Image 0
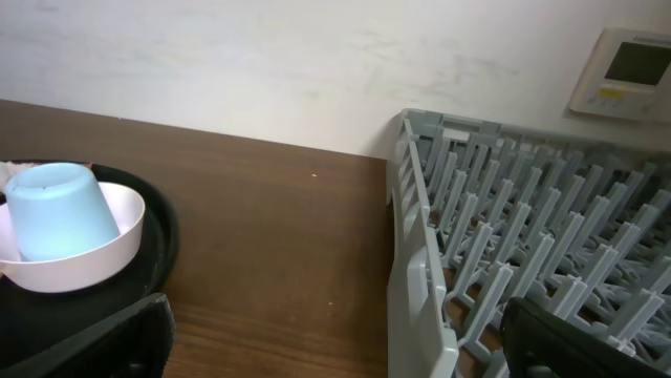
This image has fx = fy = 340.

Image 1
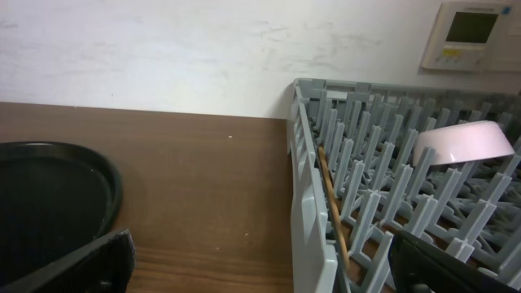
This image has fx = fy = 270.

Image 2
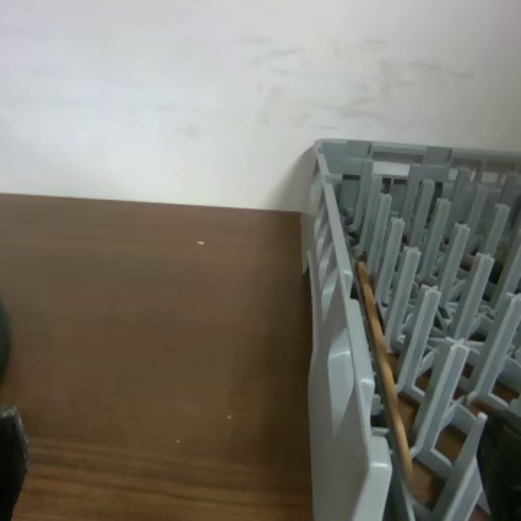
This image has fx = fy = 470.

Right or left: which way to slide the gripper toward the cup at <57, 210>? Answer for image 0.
left
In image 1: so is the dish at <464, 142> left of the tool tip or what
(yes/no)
no
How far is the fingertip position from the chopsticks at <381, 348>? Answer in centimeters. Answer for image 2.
27.6 centimeters
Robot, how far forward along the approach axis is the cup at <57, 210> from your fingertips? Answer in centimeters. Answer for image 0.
15.0 centimeters
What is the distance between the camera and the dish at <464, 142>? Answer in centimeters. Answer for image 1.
33.4 centimeters
